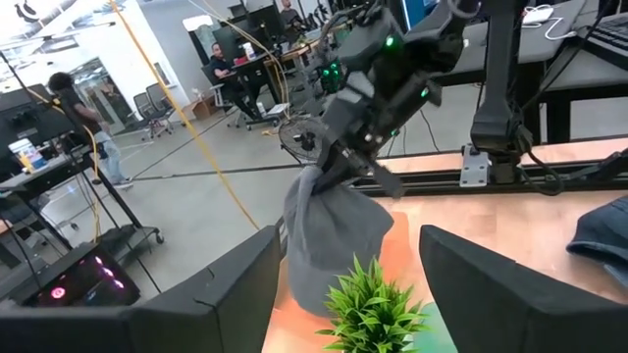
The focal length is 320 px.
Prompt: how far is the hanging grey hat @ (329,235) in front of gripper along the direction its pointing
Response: 10.9 in

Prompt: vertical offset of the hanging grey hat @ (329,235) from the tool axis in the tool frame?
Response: down 6.3 in

